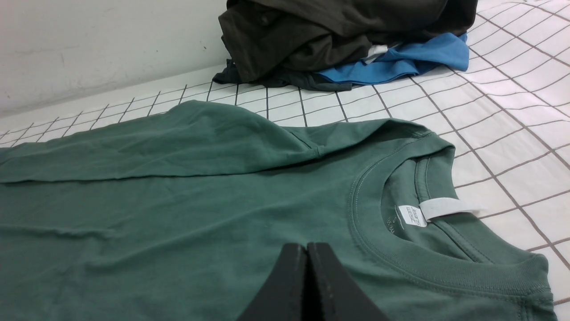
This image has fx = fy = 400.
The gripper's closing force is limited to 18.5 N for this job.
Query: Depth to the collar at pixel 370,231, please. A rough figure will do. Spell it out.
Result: thirty-three centimetres
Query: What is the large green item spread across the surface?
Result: It is a green shirt.
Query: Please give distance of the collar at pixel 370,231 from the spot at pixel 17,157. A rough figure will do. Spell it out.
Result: fifty-three centimetres
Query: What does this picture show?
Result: A green shirt lies spread out on a white surface with a dark grid pattern, with a pile of dark and blue fabric behind it and dark gripper tips at the bottom edge.
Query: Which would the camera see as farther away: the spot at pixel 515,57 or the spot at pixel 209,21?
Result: the spot at pixel 209,21
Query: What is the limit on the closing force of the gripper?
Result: 18.5 N
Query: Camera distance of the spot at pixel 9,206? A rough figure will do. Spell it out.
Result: fifty-two centimetres
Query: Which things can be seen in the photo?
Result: Green shirt, pile of dark and blue fabric, white grid-patterned surface, gripper tips
